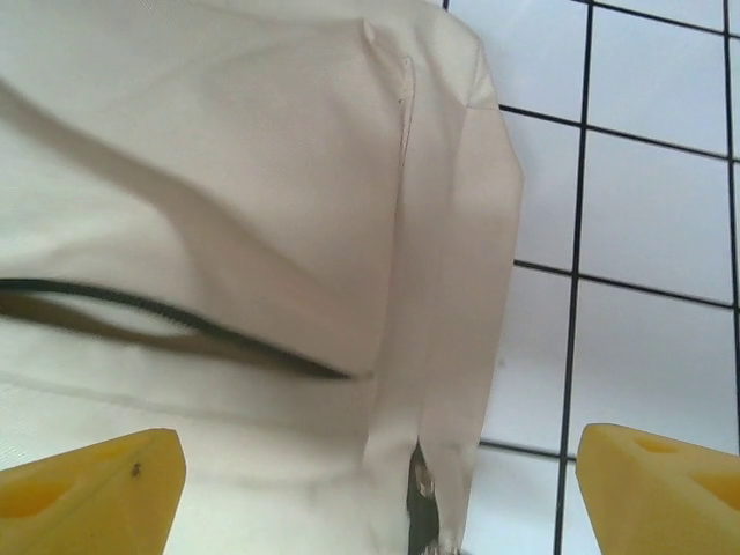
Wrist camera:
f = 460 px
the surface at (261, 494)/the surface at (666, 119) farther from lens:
surface at (666, 119)
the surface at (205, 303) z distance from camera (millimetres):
160
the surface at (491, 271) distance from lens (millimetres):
224
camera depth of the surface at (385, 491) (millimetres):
176
